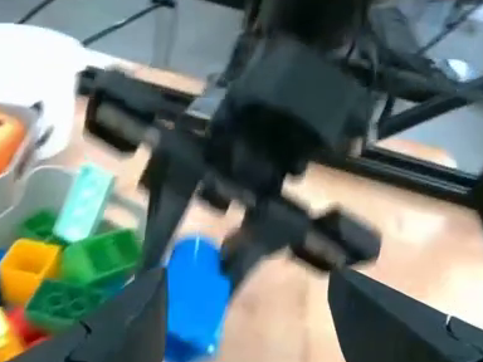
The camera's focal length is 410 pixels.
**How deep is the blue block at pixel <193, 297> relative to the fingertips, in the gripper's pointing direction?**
About 6.8 cm

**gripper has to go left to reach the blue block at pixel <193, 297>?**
Yep

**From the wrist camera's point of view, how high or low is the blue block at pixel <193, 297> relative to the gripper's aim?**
4.8 cm down

